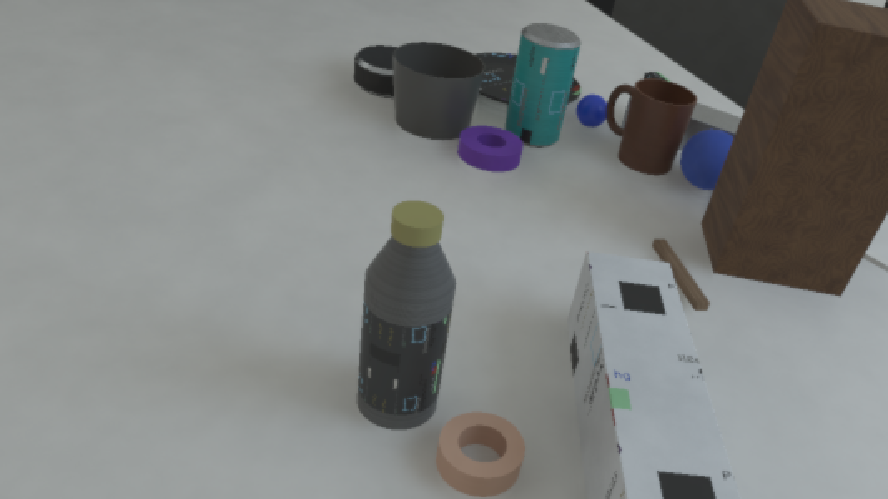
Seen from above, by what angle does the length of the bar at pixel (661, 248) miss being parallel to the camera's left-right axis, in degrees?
79

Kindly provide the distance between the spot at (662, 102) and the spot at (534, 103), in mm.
139

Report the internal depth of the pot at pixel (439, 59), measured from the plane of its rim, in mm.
70

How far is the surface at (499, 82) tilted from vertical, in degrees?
90

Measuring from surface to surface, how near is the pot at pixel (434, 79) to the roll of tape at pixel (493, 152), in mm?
11

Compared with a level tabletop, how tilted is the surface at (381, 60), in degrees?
2

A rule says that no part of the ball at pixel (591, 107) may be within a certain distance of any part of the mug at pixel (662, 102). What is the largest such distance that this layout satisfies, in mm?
19

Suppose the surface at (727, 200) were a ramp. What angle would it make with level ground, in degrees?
90

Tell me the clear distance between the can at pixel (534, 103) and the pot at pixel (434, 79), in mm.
34

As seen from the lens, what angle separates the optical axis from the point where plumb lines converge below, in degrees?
56

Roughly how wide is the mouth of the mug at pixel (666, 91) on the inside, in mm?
67

